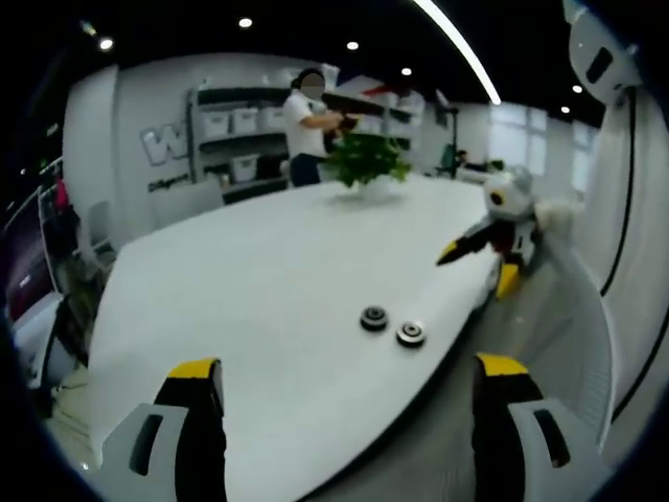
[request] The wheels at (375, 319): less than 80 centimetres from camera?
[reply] yes
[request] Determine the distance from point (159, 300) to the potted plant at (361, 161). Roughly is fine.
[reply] 87 centimetres
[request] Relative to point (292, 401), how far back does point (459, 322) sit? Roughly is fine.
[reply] 10 centimetres
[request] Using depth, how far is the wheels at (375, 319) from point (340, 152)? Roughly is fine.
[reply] 81 centimetres
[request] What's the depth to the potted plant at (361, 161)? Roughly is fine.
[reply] 88 centimetres
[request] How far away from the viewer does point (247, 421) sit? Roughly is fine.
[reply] 19 centimetres
